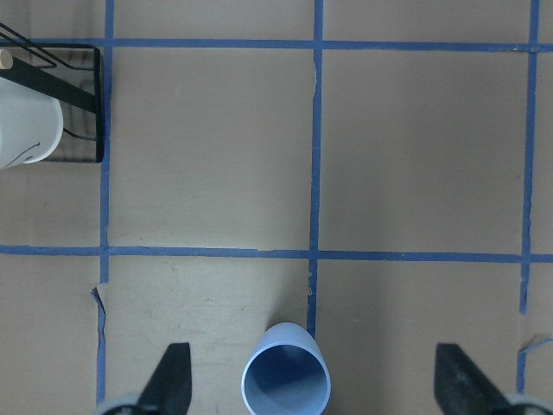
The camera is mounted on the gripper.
Tell me how far into the scene pixel (321, 201) sits, measured from the camera. Answer: roughly 457 mm
Tell me how far into the scene pixel (429, 392) sits, measured from the camera. Answer: roughly 457 mm
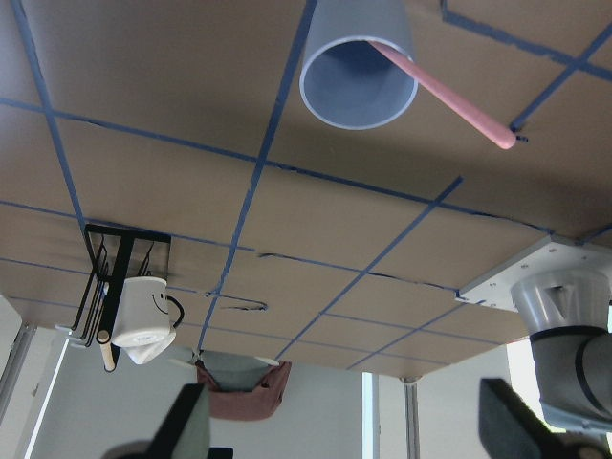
Tell me how far into the scene pixel (541, 345) sits, measured from the camera. Answer: roughly 708 mm
Tell me how far into the scene pixel (542, 368) sits, measured from the camera. Answer: roughly 697 mm
